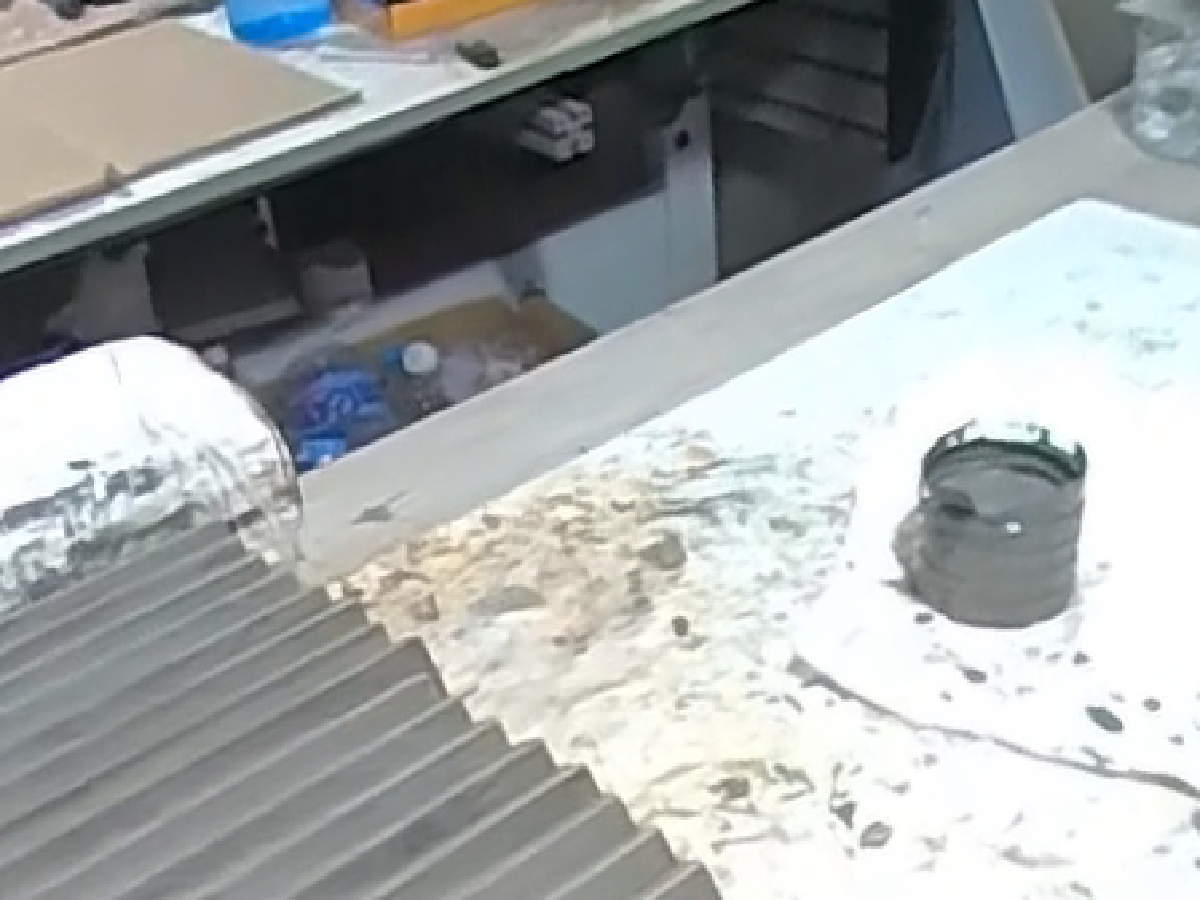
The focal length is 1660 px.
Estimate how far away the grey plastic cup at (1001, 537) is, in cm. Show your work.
Edge pixels: (972, 420), (973, 626)
Actual span ≈ 8.2 cm
Span in pixels = √((973 − 972)² + (626 − 420)²) = 206 px
Distance from the camera = focal length × actual span / span in pixels = 1660 × 8.2 / 206 = 66.1 cm
